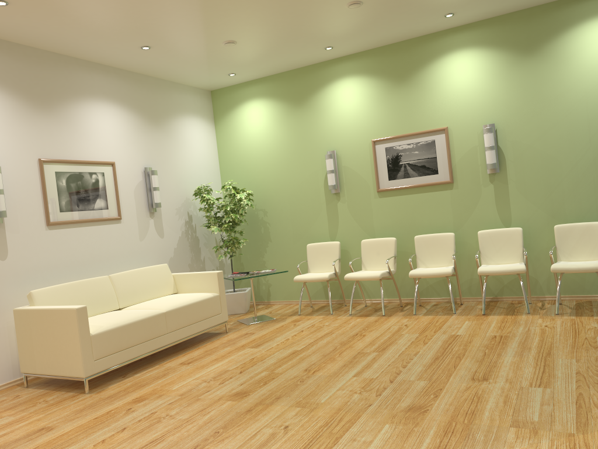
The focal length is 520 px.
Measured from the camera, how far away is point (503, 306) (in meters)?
5.97

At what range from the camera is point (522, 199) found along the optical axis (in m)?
6.06

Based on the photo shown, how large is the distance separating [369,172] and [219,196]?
2.44m

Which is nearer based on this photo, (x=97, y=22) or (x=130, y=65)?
(x=97, y=22)

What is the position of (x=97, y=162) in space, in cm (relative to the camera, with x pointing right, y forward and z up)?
(-233, 597, 72)

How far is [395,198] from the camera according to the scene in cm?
678

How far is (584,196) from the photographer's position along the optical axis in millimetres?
5762

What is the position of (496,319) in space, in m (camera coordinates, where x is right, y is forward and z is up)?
(2.05, 5.39, -0.99)

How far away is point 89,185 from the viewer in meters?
5.88

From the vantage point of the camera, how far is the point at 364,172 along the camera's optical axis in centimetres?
696

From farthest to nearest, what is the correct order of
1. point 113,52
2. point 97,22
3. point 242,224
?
point 242,224
point 113,52
point 97,22

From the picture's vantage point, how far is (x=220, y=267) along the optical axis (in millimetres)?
7871

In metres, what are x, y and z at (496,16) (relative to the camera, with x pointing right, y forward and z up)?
(2.30, 6.04, 2.43)

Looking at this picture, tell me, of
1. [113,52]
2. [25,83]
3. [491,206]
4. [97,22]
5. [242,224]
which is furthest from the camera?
[242,224]

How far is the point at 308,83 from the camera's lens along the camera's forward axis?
23.8ft

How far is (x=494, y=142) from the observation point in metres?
6.05

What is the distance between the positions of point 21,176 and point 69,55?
5.07ft

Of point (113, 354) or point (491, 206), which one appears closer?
point (113, 354)

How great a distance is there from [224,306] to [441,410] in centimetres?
341

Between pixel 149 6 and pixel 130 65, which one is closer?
pixel 149 6

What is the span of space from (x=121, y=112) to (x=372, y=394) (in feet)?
15.2

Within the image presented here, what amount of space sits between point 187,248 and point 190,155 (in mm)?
1360

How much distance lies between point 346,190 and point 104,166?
311 cm
